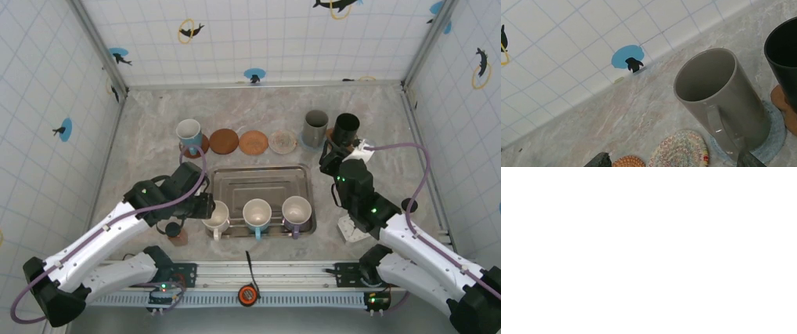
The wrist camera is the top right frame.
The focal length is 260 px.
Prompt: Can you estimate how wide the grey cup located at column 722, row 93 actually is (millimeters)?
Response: 73 millimetres

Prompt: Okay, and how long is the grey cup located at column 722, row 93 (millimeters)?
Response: 132 millimetres

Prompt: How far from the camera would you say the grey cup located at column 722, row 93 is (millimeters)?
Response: 262 millimetres

